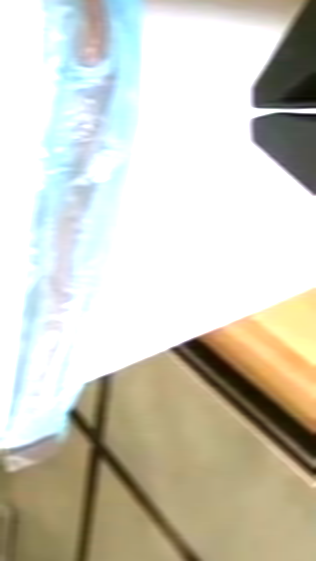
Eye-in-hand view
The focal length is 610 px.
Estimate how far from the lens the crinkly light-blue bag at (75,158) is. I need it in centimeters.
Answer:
20.1 cm.
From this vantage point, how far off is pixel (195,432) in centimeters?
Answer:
200.8 cm.
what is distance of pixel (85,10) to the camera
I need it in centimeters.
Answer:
18.2 cm.
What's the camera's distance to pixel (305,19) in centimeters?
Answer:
7.5 cm.
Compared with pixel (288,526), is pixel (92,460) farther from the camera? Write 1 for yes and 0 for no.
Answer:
1
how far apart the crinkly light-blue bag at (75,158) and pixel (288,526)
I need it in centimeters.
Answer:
174.6 cm.
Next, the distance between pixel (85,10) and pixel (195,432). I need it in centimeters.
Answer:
191.4 cm.
